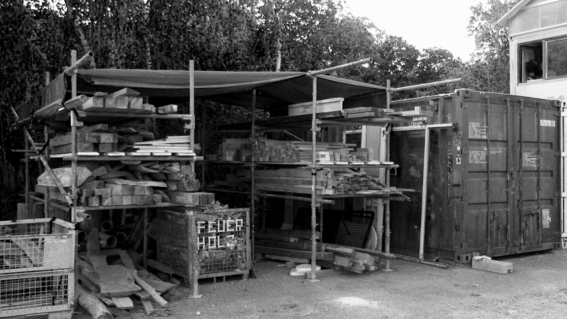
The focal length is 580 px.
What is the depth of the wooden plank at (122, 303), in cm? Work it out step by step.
Endpoints: (113, 304), (133, 302)
Real size ≈ 24.0 cm
Apparent size = √((133 - 113)² + (304 - 302)²) = 20 px
Depth = focal length × real size / apparent size = 580 × 24.0 / 20 = 696.0 cm
